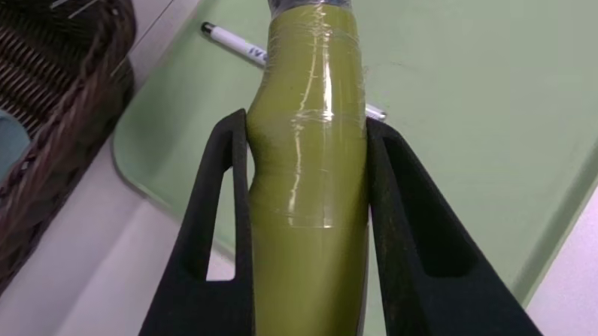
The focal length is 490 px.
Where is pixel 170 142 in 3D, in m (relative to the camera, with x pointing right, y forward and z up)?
(-0.087, 0.320, 0.017)

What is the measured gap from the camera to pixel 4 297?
0.32 metres

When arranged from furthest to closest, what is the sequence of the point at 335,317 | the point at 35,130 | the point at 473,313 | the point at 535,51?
1. the point at 35,130
2. the point at 535,51
3. the point at 335,317
4. the point at 473,313

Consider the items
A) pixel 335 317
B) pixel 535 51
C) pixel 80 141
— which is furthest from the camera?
pixel 535 51

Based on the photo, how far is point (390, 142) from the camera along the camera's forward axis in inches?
4.02

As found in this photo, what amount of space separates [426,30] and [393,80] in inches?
1.56

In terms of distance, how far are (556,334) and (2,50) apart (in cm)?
40.4

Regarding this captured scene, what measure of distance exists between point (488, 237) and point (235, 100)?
17.7cm

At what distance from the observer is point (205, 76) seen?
32.6 cm

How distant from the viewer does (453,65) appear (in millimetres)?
308

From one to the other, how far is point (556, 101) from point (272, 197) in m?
0.26

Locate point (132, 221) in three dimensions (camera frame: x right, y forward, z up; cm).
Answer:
(-11.0, 31.6, -3.5)

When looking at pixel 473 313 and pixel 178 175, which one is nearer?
pixel 473 313

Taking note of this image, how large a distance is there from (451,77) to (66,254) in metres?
0.28

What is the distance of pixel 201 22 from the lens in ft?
1.09

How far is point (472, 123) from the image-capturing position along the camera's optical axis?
300 mm

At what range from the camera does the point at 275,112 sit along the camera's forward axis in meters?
0.10

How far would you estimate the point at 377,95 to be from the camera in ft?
1.02

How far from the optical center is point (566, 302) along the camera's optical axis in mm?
278

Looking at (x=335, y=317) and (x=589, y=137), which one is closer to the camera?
(x=335, y=317)

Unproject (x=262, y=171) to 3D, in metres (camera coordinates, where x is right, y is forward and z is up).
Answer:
(-0.008, 0.100, -0.001)

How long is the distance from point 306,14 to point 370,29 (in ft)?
0.75

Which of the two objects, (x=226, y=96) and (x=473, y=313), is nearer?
(x=473, y=313)
